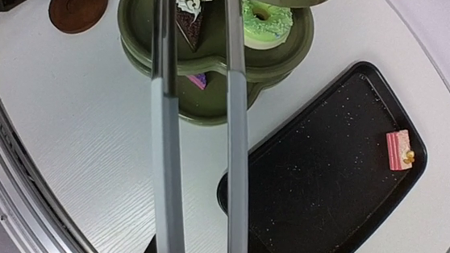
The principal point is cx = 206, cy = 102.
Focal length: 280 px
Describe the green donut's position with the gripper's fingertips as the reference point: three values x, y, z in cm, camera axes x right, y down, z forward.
(6.0, -13.1, 16.7)
